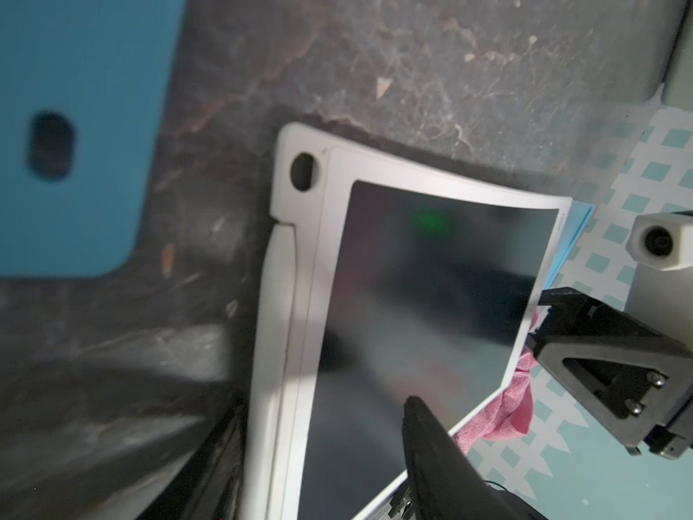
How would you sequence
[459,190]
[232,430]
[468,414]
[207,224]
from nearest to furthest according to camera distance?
[207,224] → [232,430] → [459,190] → [468,414]

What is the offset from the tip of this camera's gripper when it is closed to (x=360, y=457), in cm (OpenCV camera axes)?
(1.4, 3.0, 3.0)

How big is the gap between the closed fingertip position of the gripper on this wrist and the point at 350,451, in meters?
0.033

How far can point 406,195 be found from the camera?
0.094m

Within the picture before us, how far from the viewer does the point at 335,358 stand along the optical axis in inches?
3.64

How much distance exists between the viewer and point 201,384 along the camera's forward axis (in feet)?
0.254

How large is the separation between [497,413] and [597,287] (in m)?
0.423

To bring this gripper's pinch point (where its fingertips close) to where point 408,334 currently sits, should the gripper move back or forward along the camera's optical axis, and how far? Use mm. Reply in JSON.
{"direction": "forward", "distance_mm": 27}

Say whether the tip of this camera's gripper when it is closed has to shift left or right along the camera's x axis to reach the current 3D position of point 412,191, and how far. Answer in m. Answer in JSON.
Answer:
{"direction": "right", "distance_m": 0.029}

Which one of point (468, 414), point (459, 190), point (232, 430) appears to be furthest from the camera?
point (468, 414)

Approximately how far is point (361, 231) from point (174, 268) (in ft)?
0.159

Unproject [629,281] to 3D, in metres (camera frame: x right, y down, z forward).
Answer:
(0.515, 0.035, 0.582)

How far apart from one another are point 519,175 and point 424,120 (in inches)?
4.34

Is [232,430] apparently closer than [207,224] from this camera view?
No

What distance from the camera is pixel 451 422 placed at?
0.682 ft

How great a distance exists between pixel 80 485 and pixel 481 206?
0.159m

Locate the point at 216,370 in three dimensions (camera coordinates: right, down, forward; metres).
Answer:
(-0.037, 0.029, 0.079)

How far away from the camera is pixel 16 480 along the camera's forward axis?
5.5 centimetres

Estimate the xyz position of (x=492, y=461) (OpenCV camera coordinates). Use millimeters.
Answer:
(331, 434, 711)

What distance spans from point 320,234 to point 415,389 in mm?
104

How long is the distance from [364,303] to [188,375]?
5.4cm

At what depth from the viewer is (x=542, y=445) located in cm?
65.0

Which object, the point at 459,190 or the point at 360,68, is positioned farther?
the point at 459,190

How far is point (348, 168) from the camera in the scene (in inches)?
2.86

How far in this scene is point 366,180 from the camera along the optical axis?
0.257 feet

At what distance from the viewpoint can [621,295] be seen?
0.588 meters

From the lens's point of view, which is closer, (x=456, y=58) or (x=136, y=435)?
(x=136, y=435)
